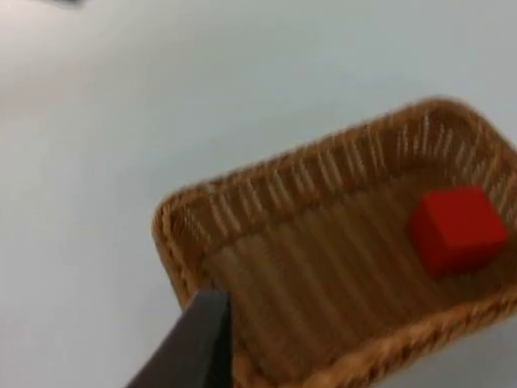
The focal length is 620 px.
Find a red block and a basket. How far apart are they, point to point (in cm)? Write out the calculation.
Red block: pixel (457, 230), depth ≈ 45.6 cm
Basket: pixel (300, 233), depth ≈ 51.3 cm
Difference across the image ≈ 11.1 cm
Depth difference = 51.3 − 45.6 = 5.7 cm
Distance = √(difference across the image² + depth difference²) = √(11.1² + 5.7²) = 12.5 cm
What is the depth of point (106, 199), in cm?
54.9
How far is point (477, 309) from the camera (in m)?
0.426
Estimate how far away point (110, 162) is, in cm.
57.4
